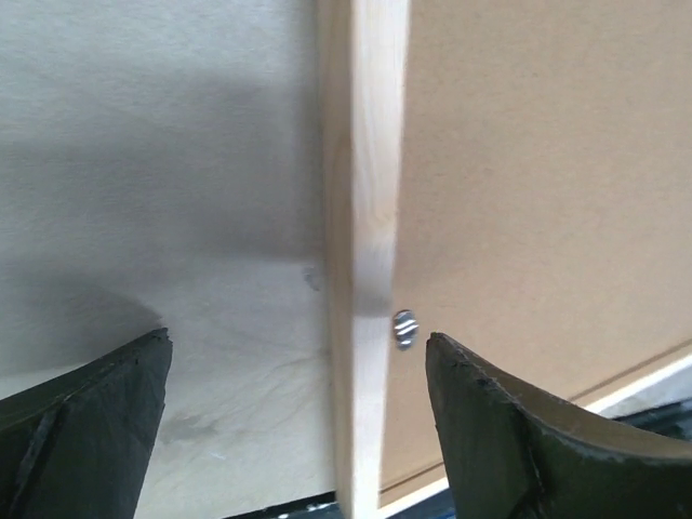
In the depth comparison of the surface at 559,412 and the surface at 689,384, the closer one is the surface at 559,412.
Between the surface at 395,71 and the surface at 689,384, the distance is 478mm.
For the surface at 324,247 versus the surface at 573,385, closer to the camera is the surface at 324,247.
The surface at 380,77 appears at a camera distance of 115mm.
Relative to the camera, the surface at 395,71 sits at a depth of 117mm.
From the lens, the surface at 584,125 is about 176mm away.
